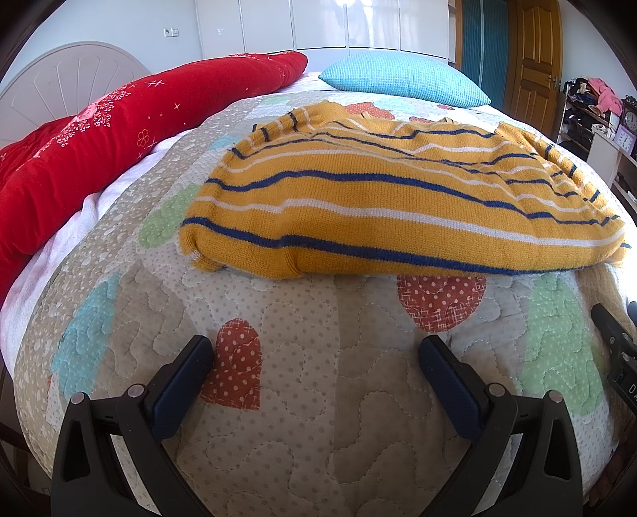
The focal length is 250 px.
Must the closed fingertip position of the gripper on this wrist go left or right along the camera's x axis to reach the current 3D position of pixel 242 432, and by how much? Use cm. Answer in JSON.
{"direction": "left", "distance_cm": 2.8}

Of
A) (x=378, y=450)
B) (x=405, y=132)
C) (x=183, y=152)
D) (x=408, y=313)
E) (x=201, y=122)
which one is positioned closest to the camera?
(x=378, y=450)

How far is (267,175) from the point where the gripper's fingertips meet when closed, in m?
0.098

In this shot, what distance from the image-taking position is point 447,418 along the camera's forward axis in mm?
73

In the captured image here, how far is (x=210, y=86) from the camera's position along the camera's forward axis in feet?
1.329

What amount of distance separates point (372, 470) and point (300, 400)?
0.132 feet

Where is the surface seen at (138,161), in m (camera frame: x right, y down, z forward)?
(-0.333, -0.196, 0.340)

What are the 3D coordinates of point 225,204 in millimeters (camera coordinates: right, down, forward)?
(-56, -38, 143)

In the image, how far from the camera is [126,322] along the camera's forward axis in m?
0.110

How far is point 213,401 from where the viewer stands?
0.084m

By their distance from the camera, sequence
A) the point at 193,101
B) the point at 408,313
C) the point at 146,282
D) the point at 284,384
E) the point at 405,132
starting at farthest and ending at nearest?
1. the point at 193,101
2. the point at 405,132
3. the point at 146,282
4. the point at 408,313
5. the point at 284,384

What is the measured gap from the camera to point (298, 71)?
82.2cm

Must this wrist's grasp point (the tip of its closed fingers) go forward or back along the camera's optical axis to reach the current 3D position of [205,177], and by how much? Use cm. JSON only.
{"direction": "forward", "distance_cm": 10.0}

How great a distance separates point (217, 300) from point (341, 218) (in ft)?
0.255

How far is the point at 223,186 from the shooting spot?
0.509ft

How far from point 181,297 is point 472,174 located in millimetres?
199

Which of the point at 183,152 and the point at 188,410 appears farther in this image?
the point at 183,152

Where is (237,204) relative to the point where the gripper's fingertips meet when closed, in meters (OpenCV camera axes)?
(-0.048, -0.073, 0.013)

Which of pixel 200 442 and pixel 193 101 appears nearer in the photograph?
pixel 200 442

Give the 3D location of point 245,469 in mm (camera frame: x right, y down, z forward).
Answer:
(-26, 75, 64)

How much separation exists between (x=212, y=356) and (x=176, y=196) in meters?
0.180

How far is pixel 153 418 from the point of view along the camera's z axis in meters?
0.053

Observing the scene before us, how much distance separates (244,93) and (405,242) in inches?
26.15

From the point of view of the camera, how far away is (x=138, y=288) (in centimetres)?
12.9

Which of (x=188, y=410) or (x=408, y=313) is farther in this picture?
(x=408, y=313)

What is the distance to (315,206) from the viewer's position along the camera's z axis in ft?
0.397

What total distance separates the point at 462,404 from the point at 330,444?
4.9 centimetres
